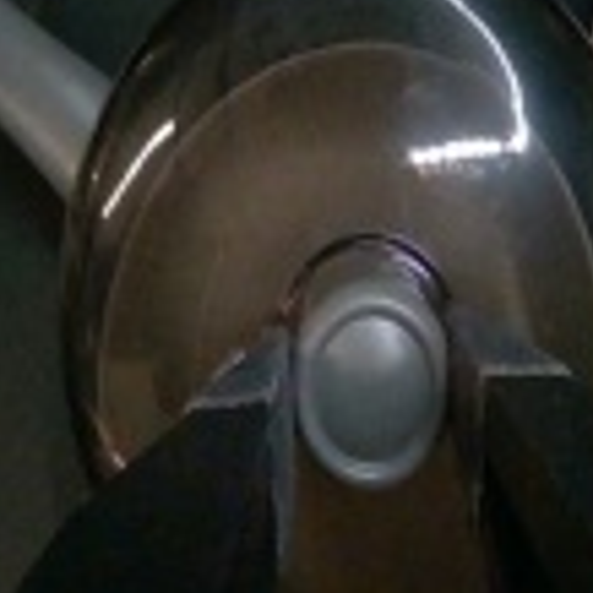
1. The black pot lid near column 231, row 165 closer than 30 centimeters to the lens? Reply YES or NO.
YES
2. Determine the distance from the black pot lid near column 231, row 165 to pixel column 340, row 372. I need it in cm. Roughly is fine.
Estimated: 4 centimeters.
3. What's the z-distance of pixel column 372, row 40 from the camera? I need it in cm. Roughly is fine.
Roughly 14 centimeters from the viewpoint.
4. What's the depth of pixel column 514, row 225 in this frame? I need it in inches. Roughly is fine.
Maybe 6 inches.
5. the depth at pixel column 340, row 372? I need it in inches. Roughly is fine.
It's about 5 inches away.
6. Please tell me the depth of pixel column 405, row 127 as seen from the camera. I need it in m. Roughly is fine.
0.14 meters or so.
